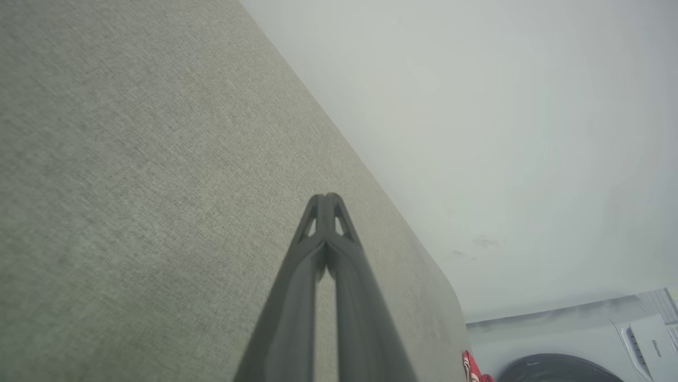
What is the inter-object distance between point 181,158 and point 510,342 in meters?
1.401

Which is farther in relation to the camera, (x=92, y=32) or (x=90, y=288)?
(x=92, y=32)

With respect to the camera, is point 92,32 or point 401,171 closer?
point 92,32

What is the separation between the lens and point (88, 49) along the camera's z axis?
15.5cm

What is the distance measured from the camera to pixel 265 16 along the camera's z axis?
21.36 inches

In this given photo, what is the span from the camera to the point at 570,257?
848 mm

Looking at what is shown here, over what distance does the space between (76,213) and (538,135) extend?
807 mm

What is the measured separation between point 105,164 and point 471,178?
0.760 metres

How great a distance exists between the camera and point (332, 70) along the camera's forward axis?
1.939ft

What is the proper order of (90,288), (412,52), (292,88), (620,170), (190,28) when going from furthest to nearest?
(620,170)
(412,52)
(292,88)
(190,28)
(90,288)

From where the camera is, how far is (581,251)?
2.716 ft

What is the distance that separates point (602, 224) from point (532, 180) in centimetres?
31.4

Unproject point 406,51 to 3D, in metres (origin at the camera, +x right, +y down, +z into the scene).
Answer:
(0.145, -0.275, 0.548)

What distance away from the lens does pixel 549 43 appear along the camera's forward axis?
0.506m

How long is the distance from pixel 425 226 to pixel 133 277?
2.682ft

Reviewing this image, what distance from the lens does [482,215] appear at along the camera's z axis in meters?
0.787

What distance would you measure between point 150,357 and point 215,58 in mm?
246

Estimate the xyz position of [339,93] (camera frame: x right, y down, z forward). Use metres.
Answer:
(0.004, -0.208, 0.620)

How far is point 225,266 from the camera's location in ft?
0.567

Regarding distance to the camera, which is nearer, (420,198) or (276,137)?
(276,137)

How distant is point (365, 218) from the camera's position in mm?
371

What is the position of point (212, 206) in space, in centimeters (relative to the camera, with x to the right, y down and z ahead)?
(-8.9, 1.8, 18.2)

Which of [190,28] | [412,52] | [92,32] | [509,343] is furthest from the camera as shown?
[509,343]
